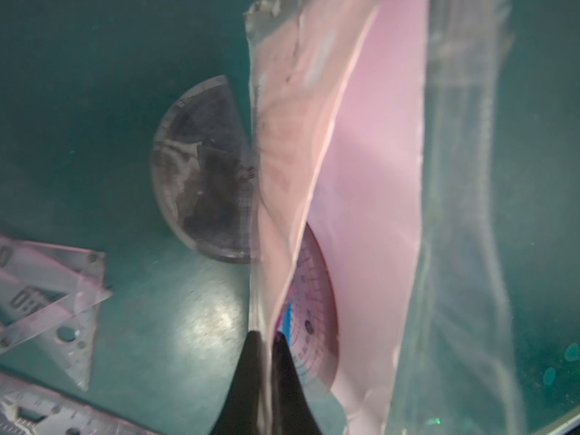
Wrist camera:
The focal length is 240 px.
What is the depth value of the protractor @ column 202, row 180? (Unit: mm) Its depth is about 128 mm.
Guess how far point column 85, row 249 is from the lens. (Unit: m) 0.118 m or so.
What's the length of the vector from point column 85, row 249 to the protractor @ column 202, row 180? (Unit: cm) Around 7.0 cm.
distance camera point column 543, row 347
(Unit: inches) That's 9.0 in.
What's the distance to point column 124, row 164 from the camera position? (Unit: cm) 11.6 cm.
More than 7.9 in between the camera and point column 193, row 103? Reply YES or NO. NO
